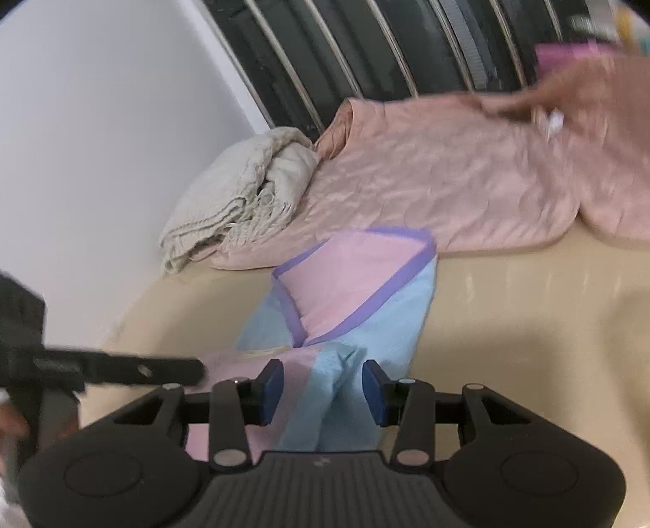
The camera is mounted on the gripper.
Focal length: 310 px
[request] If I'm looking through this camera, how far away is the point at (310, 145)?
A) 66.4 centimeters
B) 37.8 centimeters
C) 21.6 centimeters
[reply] A)
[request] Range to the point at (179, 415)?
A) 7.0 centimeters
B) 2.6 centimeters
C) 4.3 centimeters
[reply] A)
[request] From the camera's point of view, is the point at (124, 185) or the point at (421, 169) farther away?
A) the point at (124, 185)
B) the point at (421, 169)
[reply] A)
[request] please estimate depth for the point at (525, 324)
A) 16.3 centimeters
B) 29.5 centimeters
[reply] A)
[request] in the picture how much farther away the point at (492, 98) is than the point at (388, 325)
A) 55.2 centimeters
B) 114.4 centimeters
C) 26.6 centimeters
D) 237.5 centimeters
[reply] C)
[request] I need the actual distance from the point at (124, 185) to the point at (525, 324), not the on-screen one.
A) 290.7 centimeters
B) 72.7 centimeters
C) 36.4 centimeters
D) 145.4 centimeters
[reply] B)
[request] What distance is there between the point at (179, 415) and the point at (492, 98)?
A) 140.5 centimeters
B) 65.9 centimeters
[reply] B)
